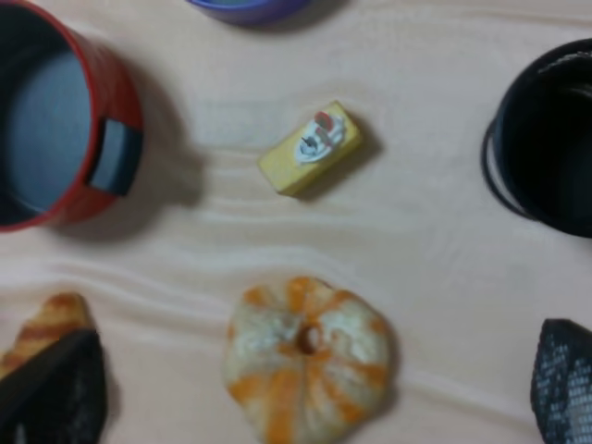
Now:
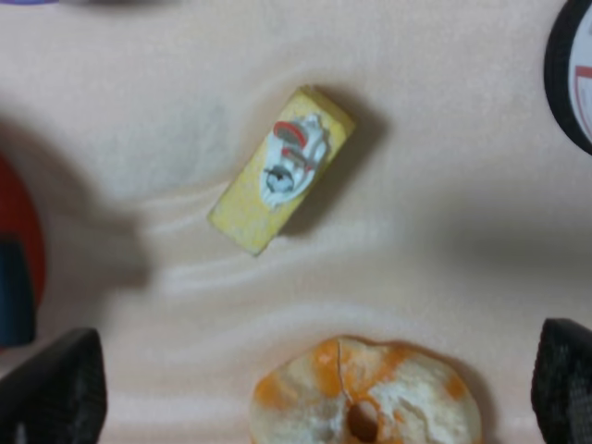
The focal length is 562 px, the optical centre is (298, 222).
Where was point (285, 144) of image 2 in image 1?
[319, 126]
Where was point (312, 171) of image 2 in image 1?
[329, 147]
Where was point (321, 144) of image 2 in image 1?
[340, 134]
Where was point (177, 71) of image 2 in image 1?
[266, 77]
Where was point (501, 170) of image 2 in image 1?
[444, 194]
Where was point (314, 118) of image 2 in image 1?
[340, 118]
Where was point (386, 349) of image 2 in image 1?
[339, 291]
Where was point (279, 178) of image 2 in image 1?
[309, 145]
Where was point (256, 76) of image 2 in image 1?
[313, 93]
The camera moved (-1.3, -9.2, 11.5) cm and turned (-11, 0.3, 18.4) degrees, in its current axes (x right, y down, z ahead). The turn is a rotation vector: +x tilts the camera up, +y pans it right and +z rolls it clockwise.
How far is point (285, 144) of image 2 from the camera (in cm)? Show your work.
Match in image 1: (319, 126)
Lens distortion: small
With the camera's turn undone = (319, 126) rotated by (11, -0.3, -18.4) degrees = (266, 10)
Disparity in y = 10 - 144 = -134 px
Pixels from centre = 10 - 222 = -212 px
Depth = (focal length * move down - pixels from centre * move ahead) / disparity = (562 * (-9.2) - (-212) * 11.5) / (-134) = (-5170.4 - (-2438)) / (-134) = -2732.4 / (-134) = 20.4 cm
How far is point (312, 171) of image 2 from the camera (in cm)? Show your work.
Match in image 1: (329, 147)
Lens distortion: small
With the camera's turn undone = (329, 147) rotated by (11, -0.3, -18.4) degrees = (283, 29)
Disparity in y = 29 - 171 = -142 px
Pixels from centre = 29 - 222 = -193 px
Depth = (focal length * move down - pixels from centre * move ahead) / disparity = (562 * (-9.2) - (-193) * 11.5) / (-142) = (-5170.4 - (-2219.5)) / (-142) = -2950.9 / (-142) = 20.8 cm
